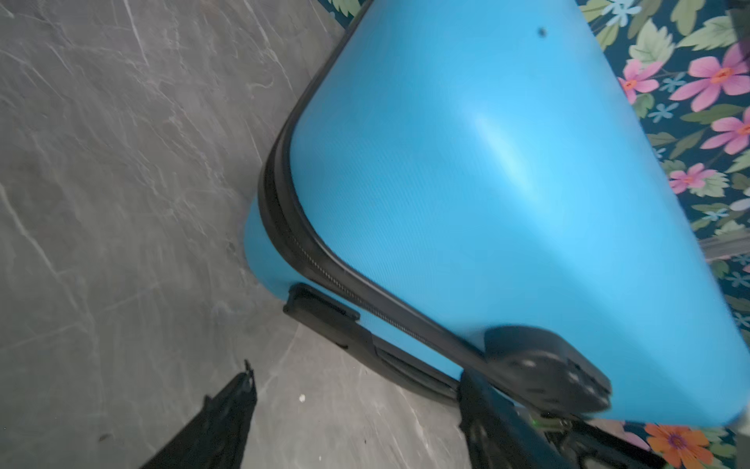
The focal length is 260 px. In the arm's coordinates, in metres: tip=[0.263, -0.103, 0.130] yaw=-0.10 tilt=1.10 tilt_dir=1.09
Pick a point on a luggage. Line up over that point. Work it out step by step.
Luggage: pixel (446, 237)
Spot straight below the gripper: (251, 392)
Offset right in the picture ≈ 0.013 m
Offset up in the picture ≈ 0.044 m
Picture right, in the arm's axes = (cos(yaw), sin(yaw)) = (cos(-0.10), sin(-0.10)) = (0.995, -0.100)
Picture up, in the arm's axes = (-sin(yaw), cos(yaw)) = (0.100, 0.995)
Move = offset right × picture right + offset up × picture up = 0.013 × (0.995, -0.100) + 0.044 × (0.100, 0.995) = (0.017, 0.042) m
Goal = tip + move = (0.263, -0.103) + (0.017, 0.042) = (0.280, -0.061) m
Length of the move = √(0.017² + 0.042²) = 0.045 m
Lined up already (within 0.02 m)? 0.045 ≥ 0.02, so no
